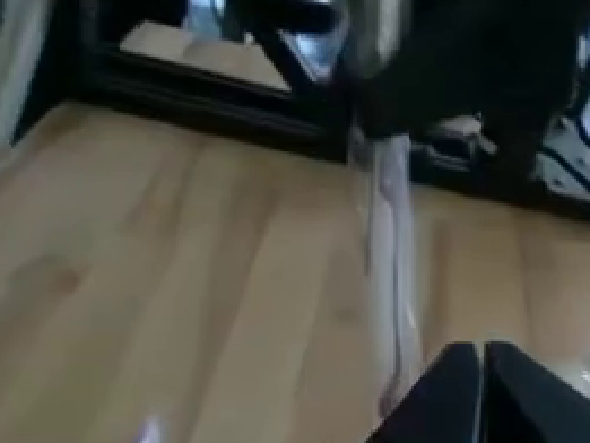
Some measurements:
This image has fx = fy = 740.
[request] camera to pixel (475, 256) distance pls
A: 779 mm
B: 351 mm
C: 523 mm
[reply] C
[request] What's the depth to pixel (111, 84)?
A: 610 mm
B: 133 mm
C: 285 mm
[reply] A
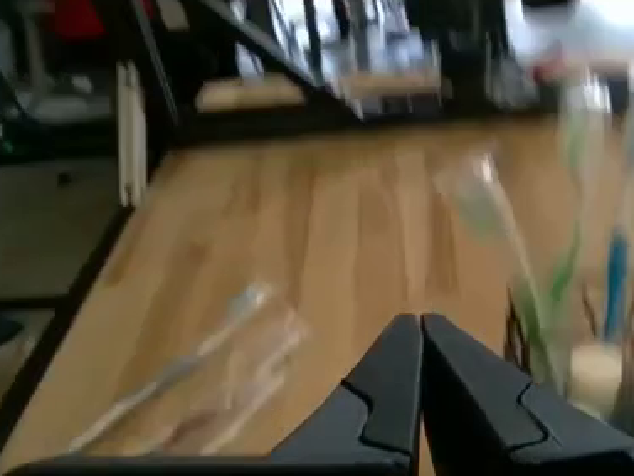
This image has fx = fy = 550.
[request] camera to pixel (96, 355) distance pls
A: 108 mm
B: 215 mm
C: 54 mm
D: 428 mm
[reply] D
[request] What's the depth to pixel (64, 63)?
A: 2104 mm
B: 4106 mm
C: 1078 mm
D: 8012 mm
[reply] A
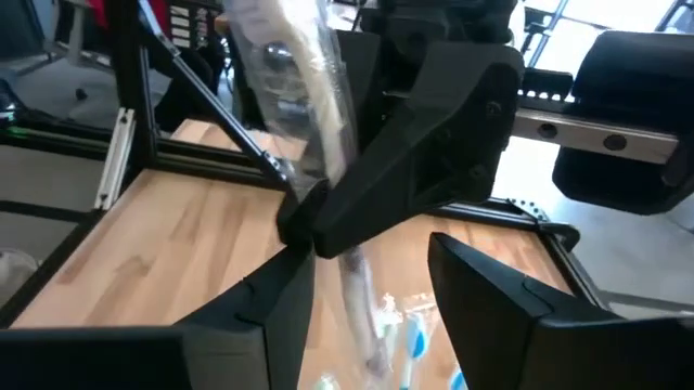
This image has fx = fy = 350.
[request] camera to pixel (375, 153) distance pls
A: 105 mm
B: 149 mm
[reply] A
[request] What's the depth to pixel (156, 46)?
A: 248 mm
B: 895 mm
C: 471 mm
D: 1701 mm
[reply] C
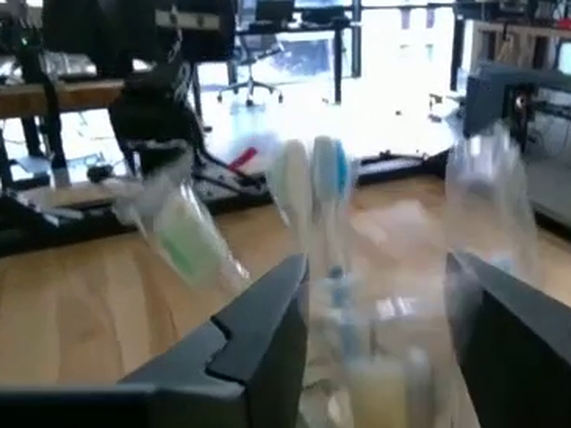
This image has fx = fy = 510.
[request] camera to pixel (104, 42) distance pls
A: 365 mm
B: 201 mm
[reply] A
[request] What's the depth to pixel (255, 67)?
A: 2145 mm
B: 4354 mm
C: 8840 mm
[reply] B
